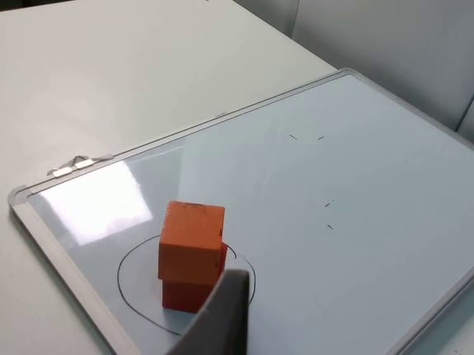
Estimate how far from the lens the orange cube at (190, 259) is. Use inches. 16.4 inches
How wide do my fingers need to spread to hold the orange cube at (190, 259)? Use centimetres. 5.0 centimetres
